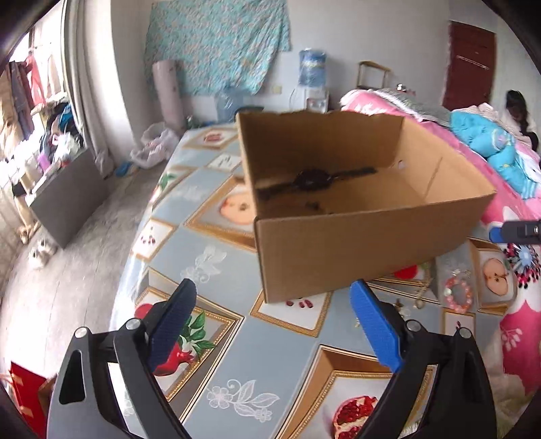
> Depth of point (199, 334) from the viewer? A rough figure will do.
about 7 in
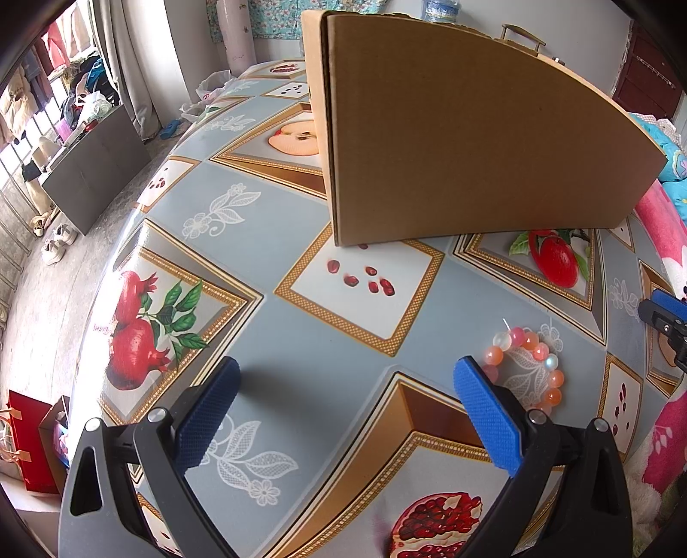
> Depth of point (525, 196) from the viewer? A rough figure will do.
about 5 in
